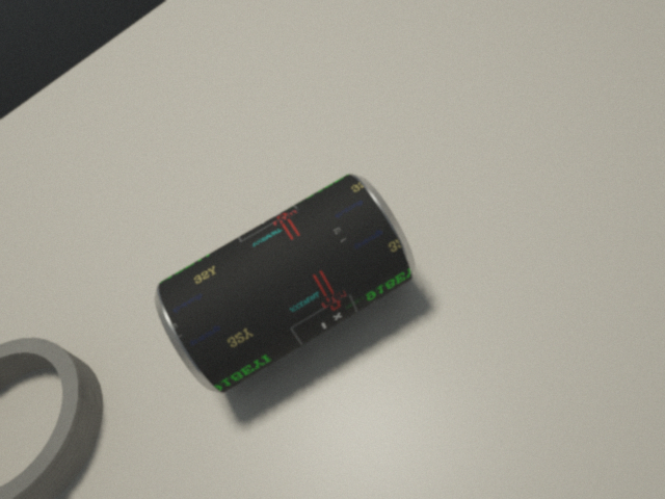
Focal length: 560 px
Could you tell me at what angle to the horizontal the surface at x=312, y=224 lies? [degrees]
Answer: Approx. 2°.
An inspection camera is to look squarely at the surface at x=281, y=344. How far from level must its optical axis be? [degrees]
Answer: Approx. 4°.
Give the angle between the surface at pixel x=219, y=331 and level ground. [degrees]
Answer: Approx. 42°.
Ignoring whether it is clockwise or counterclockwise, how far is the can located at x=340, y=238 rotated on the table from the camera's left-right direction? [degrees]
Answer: Approx. 28°.
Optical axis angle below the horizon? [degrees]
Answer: Approx. 54°.
